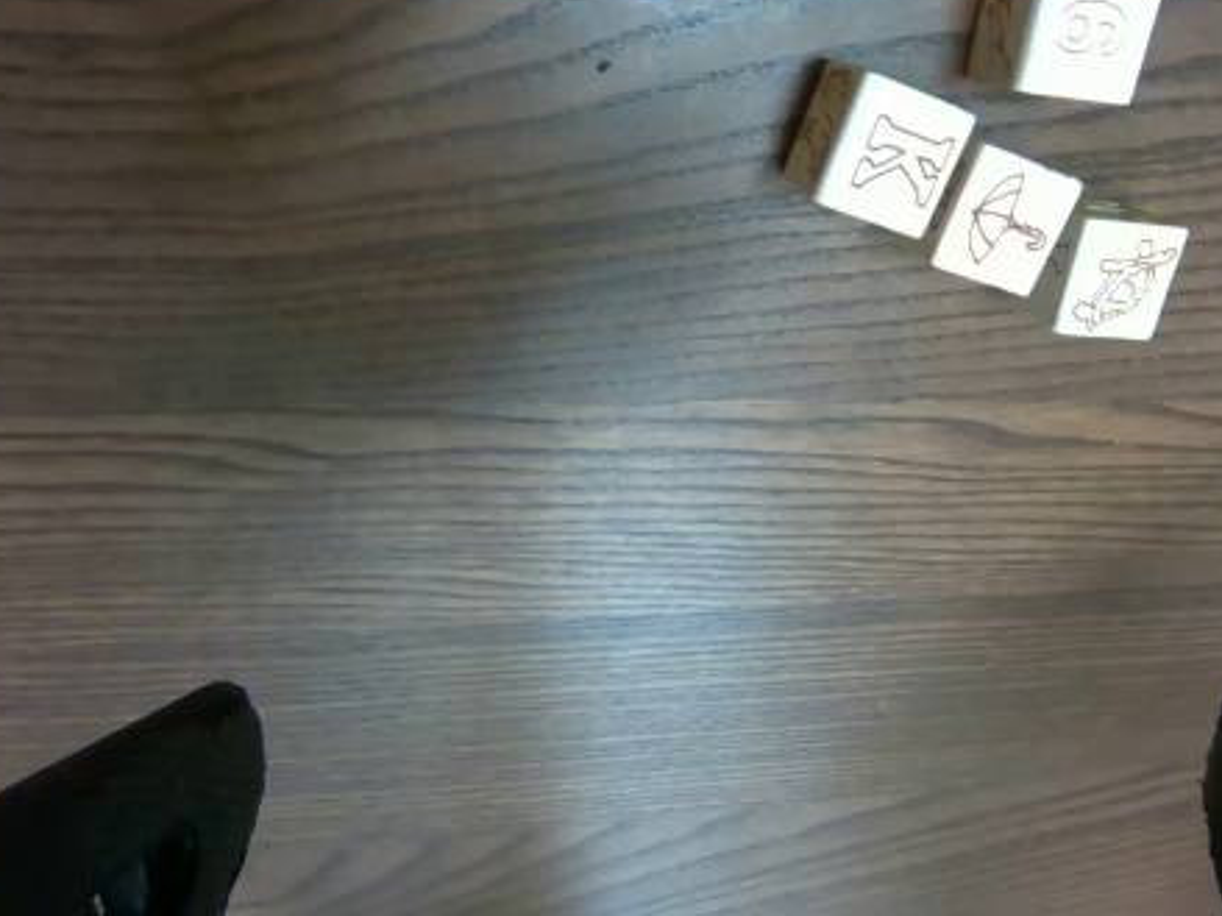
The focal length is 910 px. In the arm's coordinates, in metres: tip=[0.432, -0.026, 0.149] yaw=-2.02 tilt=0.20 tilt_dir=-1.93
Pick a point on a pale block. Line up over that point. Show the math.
Pale block: at (875, 154)
Spot straight below the gripper: (600, 295)
Error right in the image ≈ 0.060 m
Error up in the image ≈ 0.039 m
Image right, in the arm's axes = (cos(yaw), sin(yaw)) = (cos(-2.02), sin(-2.02)) = (-0.434, -0.901)
Image up, in the arm's axes = (-sin(yaw), cos(yaw)) = (0.901, -0.434)
Move = error right × image right + error up × image up = 0.060 × (-0.434, -0.901) + 0.039 × (0.901, -0.434) = (0.009, -0.071) m
New position = tip + move = (0.432, -0.026) + (0.009, -0.071) = (0.441, -0.097) m
Length of the move = √(0.009² + (-0.071)²) = 0.072 m
Lined up to begin with (within 0.02 m)? 0.072 ≥ 0.02, so no
